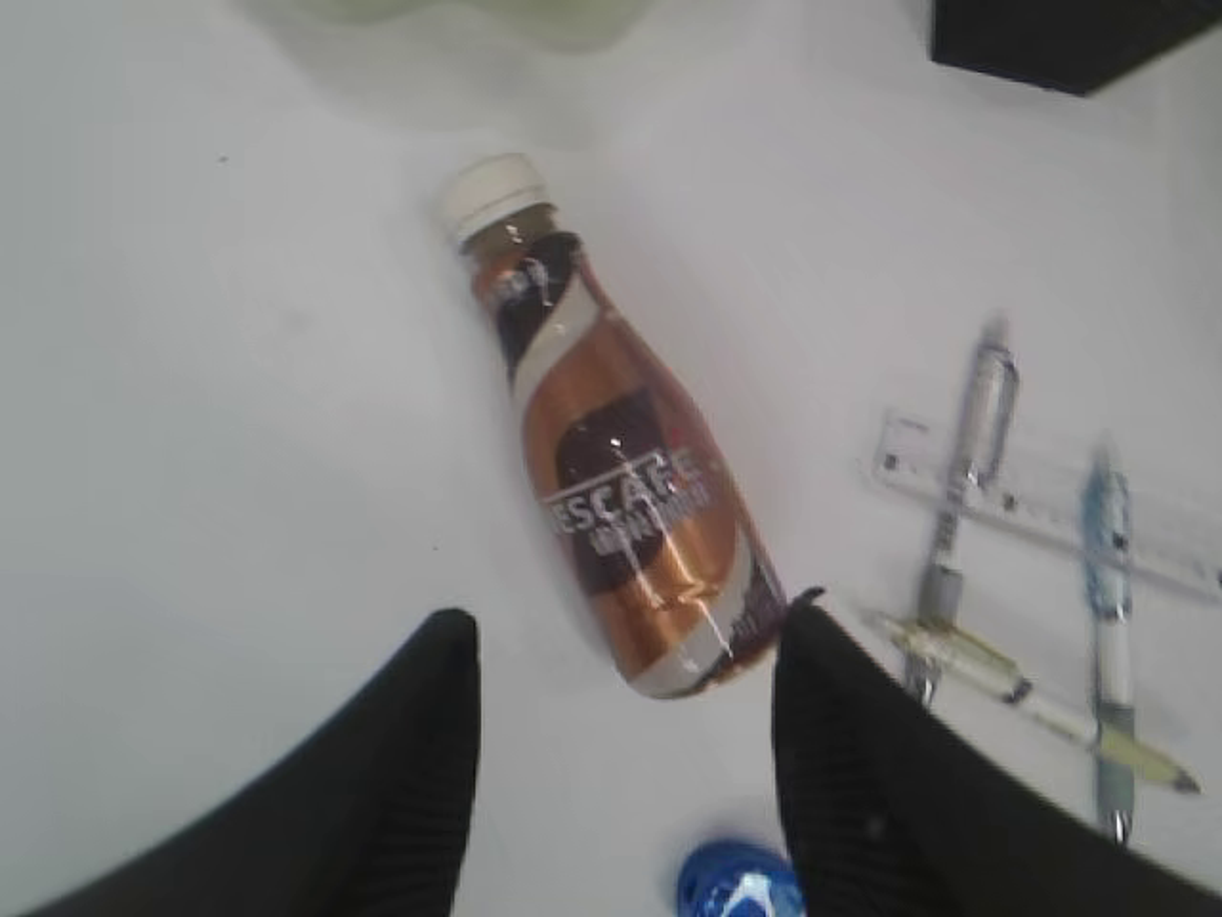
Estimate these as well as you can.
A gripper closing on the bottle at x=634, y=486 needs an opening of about 0.05 m.
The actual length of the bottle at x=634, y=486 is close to 0.16 m.
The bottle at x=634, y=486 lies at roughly 0.26 m from the camera.
